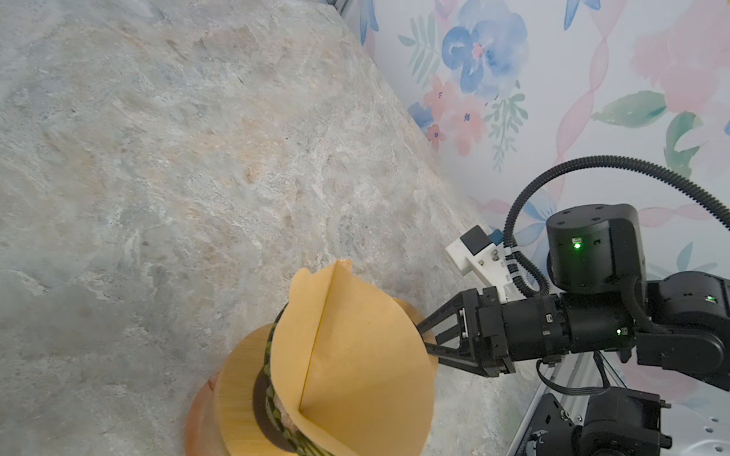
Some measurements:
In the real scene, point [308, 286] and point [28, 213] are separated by 260 millimeters, point to point.
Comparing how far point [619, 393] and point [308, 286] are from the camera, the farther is point [619, 393].
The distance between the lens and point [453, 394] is 439 millimeters.
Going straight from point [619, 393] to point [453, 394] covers 178 millimeters.
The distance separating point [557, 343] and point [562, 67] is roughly 446 millimeters.
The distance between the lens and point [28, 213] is 307 millimeters.
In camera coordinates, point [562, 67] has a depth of 614 millimeters.
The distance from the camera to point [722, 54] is 495 millimeters.
